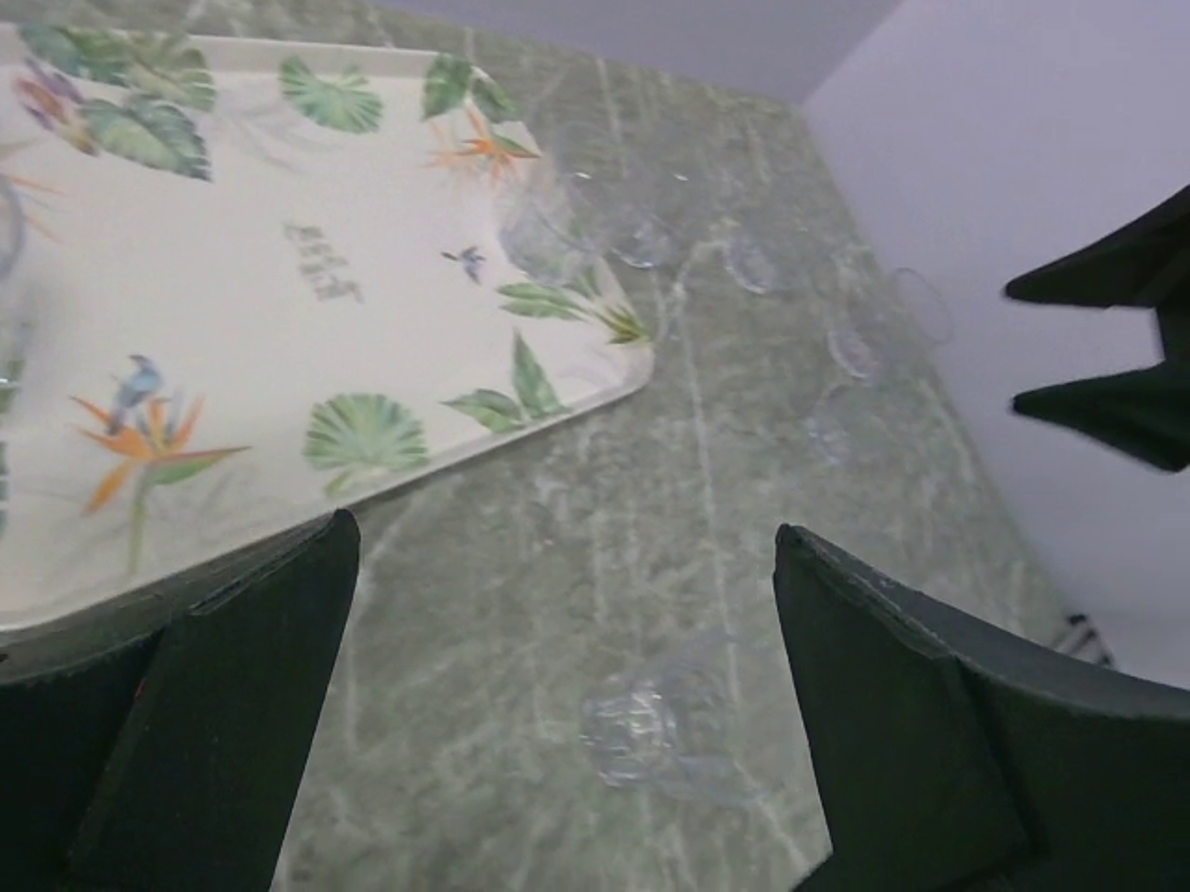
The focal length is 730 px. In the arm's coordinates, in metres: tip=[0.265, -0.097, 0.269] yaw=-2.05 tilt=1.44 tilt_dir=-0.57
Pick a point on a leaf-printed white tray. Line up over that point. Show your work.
Leaf-printed white tray: at (287, 326)
Going straight down, the gripper lands at: (293, 721)
Error right in the image: about -0.050 m
Error up in the image: about 0.206 m
Image right, in the arm's axes = (cos(yaw), sin(yaw)) = (cos(-2.05), sin(-2.05)) = (-0.461, -0.887)
Image up, in the arm's axes = (-sin(yaw), cos(yaw)) = (0.887, -0.461)
Move = error right * image right + error up * image up = -0.050 * (-0.461, -0.887) + 0.206 * (0.887, -0.461) = (0.206, -0.051) m
Goal = tip + move = (0.265, -0.097) + (0.206, -0.051) = (0.471, -0.148) m
Length of the move = sqrt(0.206^2 + (-0.051)^2) = 0.212 m
Lined up already (within 0.02 m)? 0.212 >= 0.02, so no
